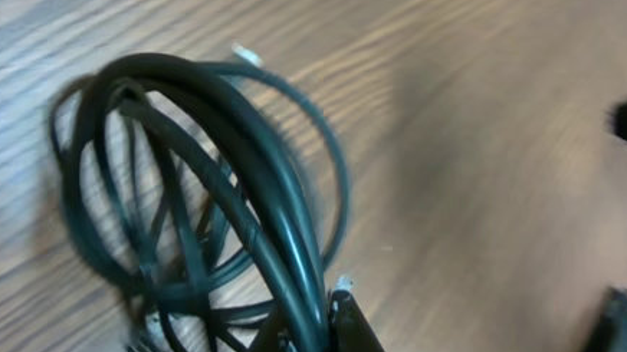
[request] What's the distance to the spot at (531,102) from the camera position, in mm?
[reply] 458 mm.
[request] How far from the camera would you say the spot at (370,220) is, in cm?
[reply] 33.8 cm.
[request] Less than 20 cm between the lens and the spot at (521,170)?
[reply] No.
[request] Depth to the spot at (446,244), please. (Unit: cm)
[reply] 37.6 cm.
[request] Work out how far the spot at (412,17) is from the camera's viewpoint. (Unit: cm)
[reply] 38.2 cm.
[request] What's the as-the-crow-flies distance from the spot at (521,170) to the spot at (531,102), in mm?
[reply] 74 mm.
